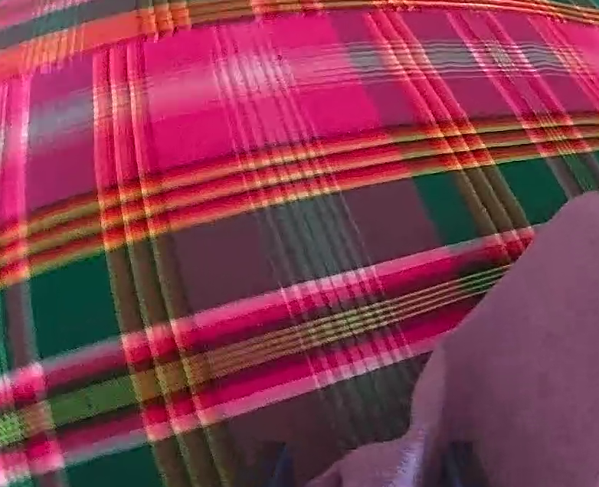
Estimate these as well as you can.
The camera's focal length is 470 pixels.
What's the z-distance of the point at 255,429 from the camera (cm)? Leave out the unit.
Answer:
15.2
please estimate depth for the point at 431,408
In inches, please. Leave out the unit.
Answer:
4.4
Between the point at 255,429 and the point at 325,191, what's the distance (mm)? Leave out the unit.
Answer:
101
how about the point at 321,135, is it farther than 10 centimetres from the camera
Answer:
yes
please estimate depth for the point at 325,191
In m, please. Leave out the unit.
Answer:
0.200
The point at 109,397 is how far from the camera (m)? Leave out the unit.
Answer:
0.152
